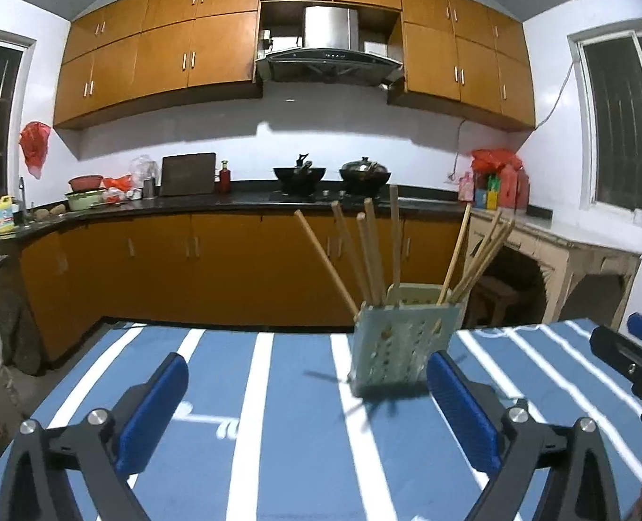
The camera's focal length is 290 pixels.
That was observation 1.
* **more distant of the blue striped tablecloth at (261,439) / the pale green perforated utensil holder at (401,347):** The pale green perforated utensil holder.
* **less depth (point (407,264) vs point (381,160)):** Point (407,264).
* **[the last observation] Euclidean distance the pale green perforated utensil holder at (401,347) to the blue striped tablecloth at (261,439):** 0.20 meters.
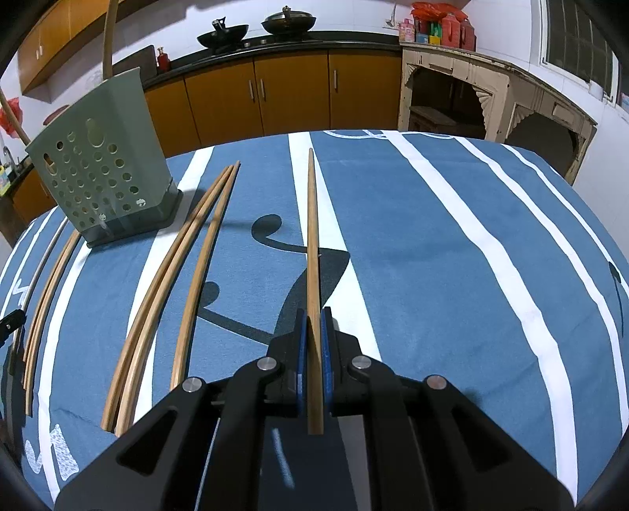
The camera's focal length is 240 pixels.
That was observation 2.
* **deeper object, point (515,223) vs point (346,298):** Point (515,223).
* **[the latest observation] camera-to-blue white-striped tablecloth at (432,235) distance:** 0.17 meters.
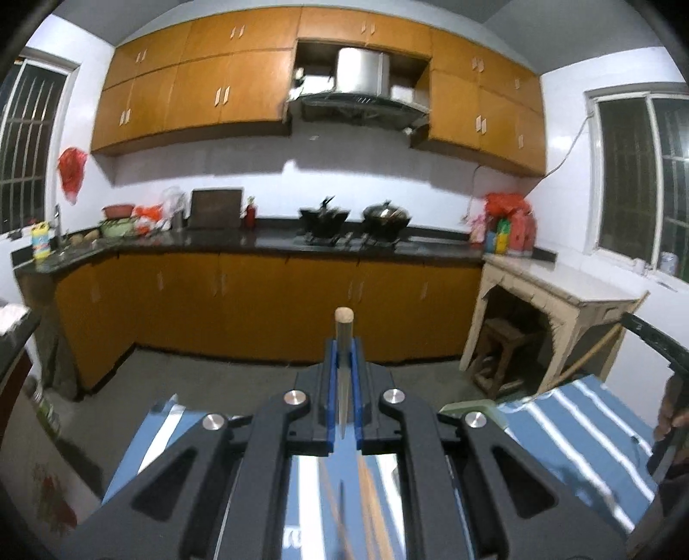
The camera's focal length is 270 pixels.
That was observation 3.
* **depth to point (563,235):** 1.45 meters.
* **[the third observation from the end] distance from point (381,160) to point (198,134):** 1.32 meters.
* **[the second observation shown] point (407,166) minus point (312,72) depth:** -0.75 meters.
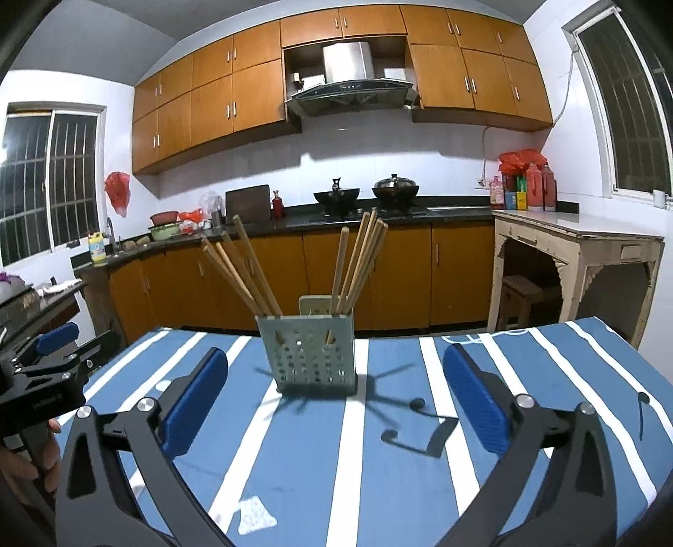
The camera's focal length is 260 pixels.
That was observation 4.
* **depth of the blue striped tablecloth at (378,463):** 0.24 meters.
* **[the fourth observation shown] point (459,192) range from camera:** 1.81 meters.
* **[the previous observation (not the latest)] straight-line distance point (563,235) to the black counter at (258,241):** 2.15 meters.
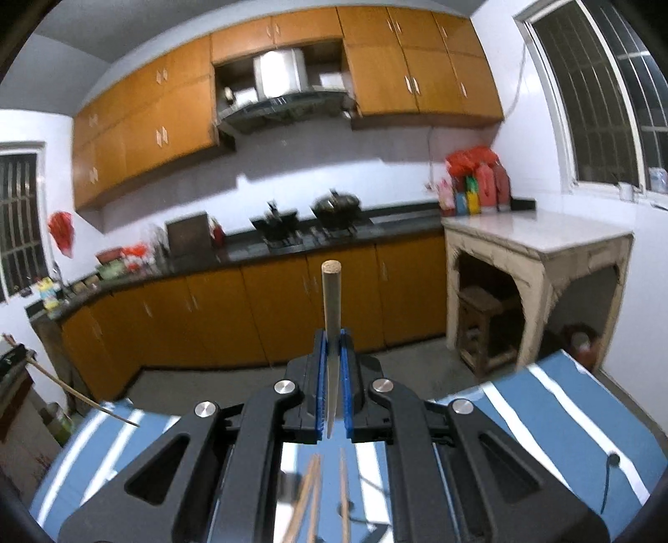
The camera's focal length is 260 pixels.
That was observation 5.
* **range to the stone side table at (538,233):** 0.72 meters.
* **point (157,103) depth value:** 1.21 meters.
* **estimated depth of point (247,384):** 1.43 meters.
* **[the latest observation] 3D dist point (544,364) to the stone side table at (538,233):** 0.55 meters.
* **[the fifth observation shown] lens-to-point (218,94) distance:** 1.33 meters.
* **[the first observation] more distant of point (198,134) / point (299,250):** Point (198,134).
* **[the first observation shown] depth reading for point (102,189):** 1.65 meters.
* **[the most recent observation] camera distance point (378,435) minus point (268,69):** -1.21 meters.
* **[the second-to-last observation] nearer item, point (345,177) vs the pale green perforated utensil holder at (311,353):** The pale green perforated utensil holder at (311,353).
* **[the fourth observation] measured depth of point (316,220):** 1.63 meters.
